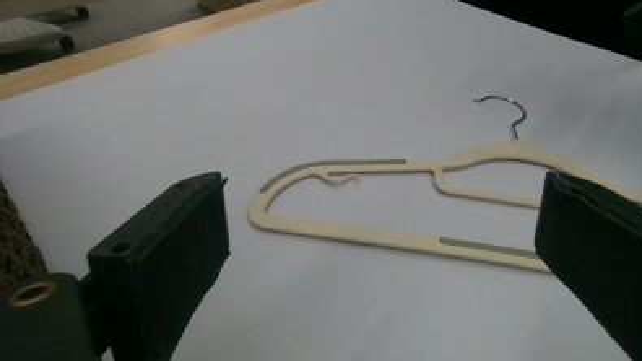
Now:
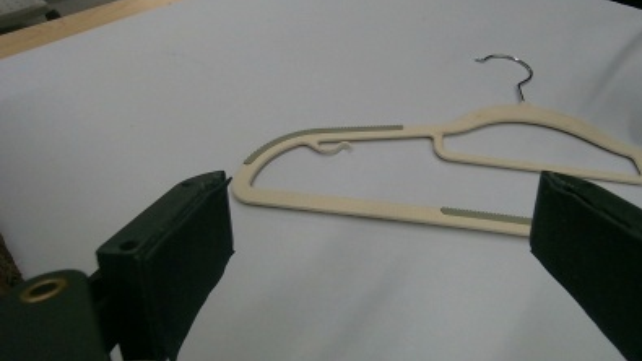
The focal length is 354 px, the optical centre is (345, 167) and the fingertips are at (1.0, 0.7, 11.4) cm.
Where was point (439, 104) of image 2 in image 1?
[439, 141]
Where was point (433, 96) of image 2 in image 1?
[433, 134]
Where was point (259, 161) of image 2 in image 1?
[273, 190]
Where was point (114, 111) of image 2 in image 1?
[138, 140]
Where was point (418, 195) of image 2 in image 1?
[419, 226]
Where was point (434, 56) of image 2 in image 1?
[435, 96]
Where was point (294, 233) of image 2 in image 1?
[305, 257]
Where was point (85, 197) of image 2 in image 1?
[111, 219]
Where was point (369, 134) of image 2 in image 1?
[375, 167]
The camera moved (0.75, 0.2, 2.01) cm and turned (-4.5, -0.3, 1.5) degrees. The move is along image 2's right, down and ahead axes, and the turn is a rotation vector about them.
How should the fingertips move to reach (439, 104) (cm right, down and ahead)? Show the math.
In image 1: (439, 141)
Lens distortion: small
Without the rotation = (439, 141) rotated by (4.5, 0.3, -1.5) degrees = (441, 110)
Shift in y = 110 - 104 = 6 px, too small to triangulate
Estimated depth ≈ 29.5 cm
Right of the camera = (x - centre x) * depth / focal length = (439 - 345) * 29.5 / 354 = 7.8 cm
Down from the camera = (y - centre y) * depth / focal length = (104 - 167) * 29.5 / 354 = -5.2 cm
From the fingertips = (right, down, depth) - fingertips = (7.8, -5.2, 29.5) - (1.0, 0.7, 11.4) = (6.8, -5.9, 18.1) cm
Between the fingers? no
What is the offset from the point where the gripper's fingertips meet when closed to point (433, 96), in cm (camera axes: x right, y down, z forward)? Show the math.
In image 1: (433, 134)
Lens distortion: small
Without the rotation = (433, 134) rotated by (4.5, 0.3, -1.5) degrees = (435, 103)
Shift in y = 103 - 96 = 7 px, too small to triangulate
Estimated depth ≈ 30.2 cm
Right of the camera = (x - centre x) * depth / focal length = (433 - 345) * 30.2 / 354 = 7.5 cm
Down from the camera = (y - centre y) * depth / focal length = (96 - 167) * 30.2 / 354 = -6.1 cm
From the fingertips = (right, down, depth) - fingertips = (7.5, -6.1, 30.2) - (1.0, 0.7, 11.4) = (6.5, -6.8, 18.8) cm
Between the fingers? no
